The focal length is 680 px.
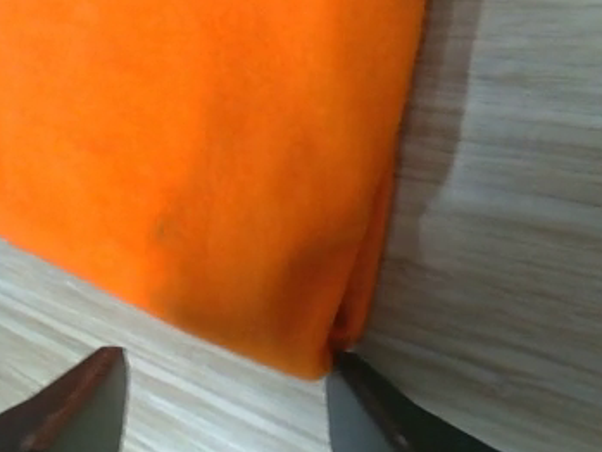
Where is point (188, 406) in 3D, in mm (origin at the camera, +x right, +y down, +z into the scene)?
(-32, 52, 189)

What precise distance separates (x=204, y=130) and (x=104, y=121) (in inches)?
1.25

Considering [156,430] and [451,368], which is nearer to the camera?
[451,368]

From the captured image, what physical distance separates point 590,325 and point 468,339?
2.2 cm

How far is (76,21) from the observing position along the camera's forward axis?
0.521ft

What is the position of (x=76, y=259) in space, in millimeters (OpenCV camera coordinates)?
(-59, 9, 174)

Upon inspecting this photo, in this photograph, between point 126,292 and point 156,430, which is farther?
point 156,430

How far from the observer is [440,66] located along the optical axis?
122 mm

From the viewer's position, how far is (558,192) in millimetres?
115

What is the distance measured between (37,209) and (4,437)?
103 millimetres

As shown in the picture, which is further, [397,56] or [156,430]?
[156,430]

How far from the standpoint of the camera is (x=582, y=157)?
4.41 inches

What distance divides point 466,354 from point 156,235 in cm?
7.3

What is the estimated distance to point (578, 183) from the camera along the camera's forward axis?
113mm

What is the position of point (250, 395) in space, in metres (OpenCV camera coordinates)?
(-0.013, 0.044, 0.172)

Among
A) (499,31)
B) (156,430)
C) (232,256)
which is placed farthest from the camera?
(156,430)

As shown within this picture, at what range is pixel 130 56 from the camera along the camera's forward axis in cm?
15.1

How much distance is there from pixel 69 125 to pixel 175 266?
0.155 ft

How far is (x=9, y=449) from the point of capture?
0.270 feet

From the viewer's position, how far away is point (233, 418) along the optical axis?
178mm

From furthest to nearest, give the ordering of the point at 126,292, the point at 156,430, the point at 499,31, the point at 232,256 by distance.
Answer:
the point at 156,430
the point at 126,292
the point at 232,256
the point at 499,31

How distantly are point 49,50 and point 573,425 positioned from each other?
143 mm

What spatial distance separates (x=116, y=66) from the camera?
0.507ft
